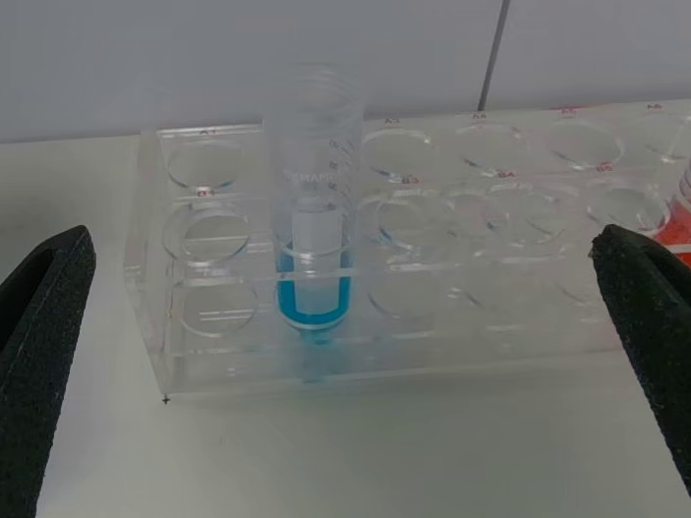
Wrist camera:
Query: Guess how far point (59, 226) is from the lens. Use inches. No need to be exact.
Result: Roughly 12 inches.
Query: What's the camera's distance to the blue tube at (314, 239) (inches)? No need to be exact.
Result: Depth: 8 inches.
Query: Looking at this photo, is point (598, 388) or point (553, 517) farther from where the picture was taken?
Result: Point (598, 388).
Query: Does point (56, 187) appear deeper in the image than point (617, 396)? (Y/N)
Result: Y
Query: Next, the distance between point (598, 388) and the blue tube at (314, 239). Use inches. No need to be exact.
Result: My estimate is 6 inches.
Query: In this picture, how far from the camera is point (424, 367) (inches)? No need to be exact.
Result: Maybe 11 inches.
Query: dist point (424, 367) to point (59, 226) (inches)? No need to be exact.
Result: Straight line: 8 inches.
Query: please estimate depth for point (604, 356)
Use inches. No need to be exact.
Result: That's 11 inches.
